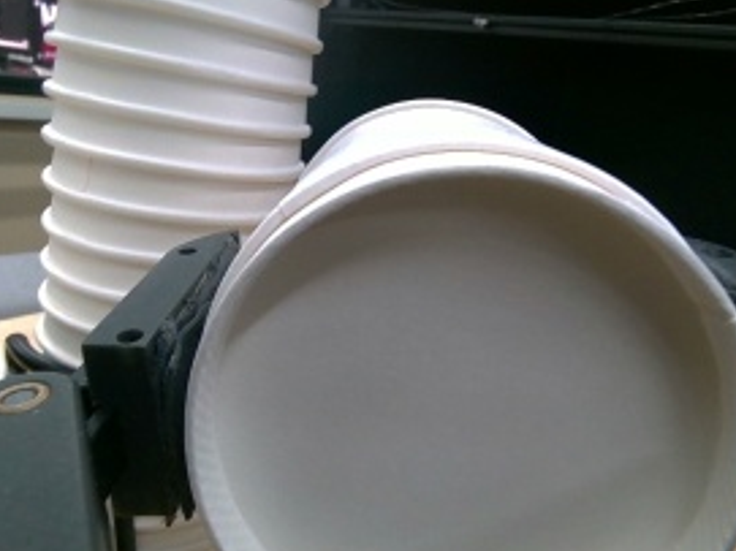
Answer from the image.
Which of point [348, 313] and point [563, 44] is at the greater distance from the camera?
point [563, 44]

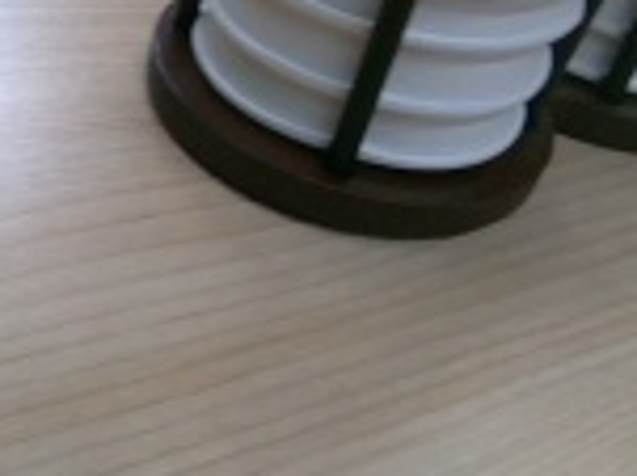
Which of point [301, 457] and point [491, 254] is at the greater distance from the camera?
point [491, 254]

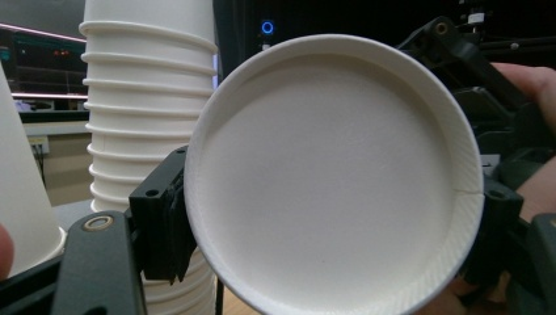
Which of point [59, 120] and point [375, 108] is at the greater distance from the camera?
point [59, 120]

